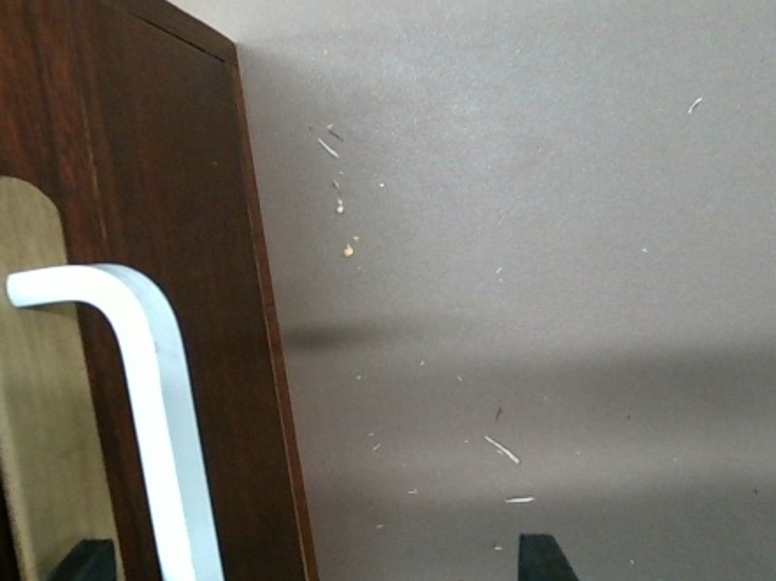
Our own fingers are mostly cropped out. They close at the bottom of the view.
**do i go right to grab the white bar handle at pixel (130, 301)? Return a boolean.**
False

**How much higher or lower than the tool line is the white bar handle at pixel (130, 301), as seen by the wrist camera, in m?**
0.064 m up

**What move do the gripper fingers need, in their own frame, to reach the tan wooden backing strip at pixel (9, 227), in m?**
0.066 m left, then 0.079 m up, then 0.011 m back

